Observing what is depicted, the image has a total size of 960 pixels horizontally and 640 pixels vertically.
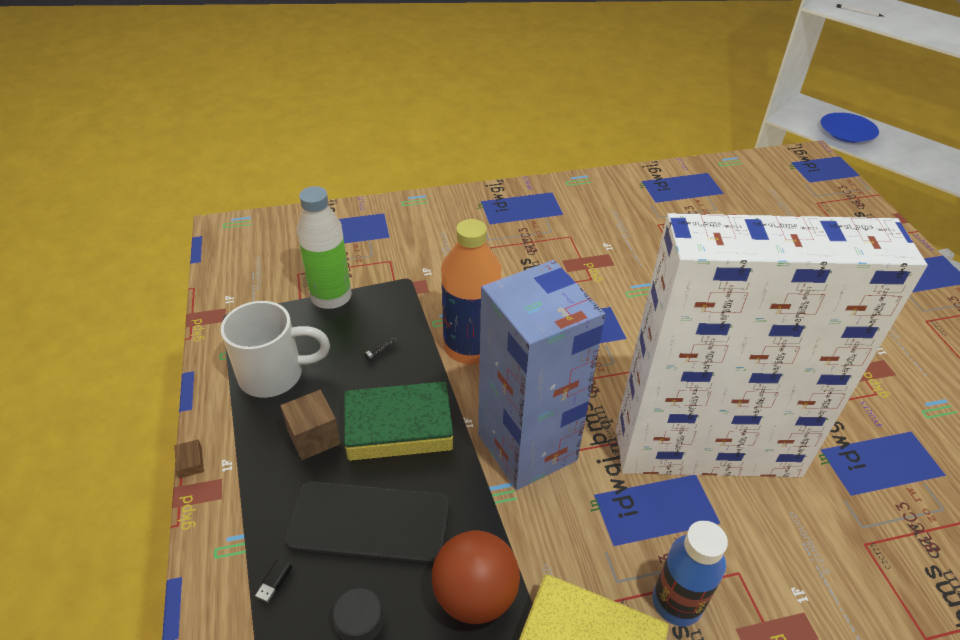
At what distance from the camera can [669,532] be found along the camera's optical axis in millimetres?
689

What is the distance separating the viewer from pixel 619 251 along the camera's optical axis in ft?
3.214

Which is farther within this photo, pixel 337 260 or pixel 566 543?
pixel 337 260

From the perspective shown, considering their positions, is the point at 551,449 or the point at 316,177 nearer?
the point at 551,449

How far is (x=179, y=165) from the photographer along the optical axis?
2380 mm

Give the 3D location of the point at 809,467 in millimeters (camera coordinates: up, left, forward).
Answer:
(-149, -334, 742)

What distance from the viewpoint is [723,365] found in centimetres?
61.6

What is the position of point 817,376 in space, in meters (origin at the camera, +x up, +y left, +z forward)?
(-0.048, -0.288, 0.624)

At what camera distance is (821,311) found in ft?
1.869

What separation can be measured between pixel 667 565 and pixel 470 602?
0.162 m

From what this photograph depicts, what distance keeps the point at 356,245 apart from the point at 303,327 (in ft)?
0.766

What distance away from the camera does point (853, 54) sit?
3.020 m

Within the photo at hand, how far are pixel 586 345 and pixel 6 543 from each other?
4.532ft

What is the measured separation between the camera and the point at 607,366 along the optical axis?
2.738 feet

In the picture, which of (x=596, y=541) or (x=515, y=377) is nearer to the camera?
(x=515, y=377)

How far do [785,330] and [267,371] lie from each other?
50.4 centimetres

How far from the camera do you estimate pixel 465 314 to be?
778 millimetres
